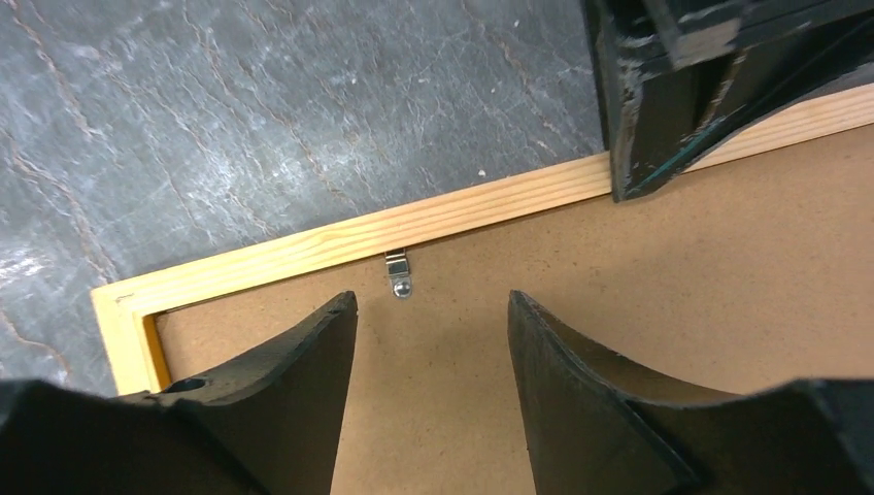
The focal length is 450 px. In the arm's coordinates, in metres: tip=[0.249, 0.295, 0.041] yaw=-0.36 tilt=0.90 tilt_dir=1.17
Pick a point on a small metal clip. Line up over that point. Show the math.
Small metal clip: pixel (396, 257)
Spot straight below the gripper: (428, 294)
Gap right in the image ≈ -0.012 m
Gap up in the image ≈ 0.015 m
Image right, in the arm's axes = (cos(yaw), sin(yaw)) = (cos(-0.36), sin(-0.36)) = (0.936, -0.352)
Image up, in the arm's axes = (-sin(yaw), cos(yaw)) = (0.352, 0.936)
Move = gap right × image right + gap up × image up = -0.012 × (0.936, -0.352) + 0.015 × (0.352, 0.936) = (-0.006, 0.018) m
New position = tip + move = (0.249, 0.295) + (-0.006, 0.018) = (0.243, 0.313) m
Distance to move = √((-0.006)² + 0.018²) = 0.019 m
Lined up to begin with (within 0.02 m)? 0.019 < 0.02, so yes
